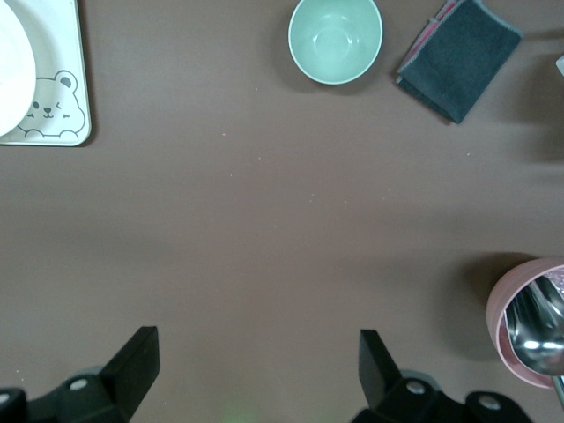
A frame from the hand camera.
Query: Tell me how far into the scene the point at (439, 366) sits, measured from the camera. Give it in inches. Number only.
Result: 23.6
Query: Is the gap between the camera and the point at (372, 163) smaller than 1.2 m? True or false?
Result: True
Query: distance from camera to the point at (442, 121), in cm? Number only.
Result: 50.3
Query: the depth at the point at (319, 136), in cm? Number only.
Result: 51.7
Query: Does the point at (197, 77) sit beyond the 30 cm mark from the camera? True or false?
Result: True
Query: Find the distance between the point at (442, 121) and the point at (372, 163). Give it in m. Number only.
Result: 0.119
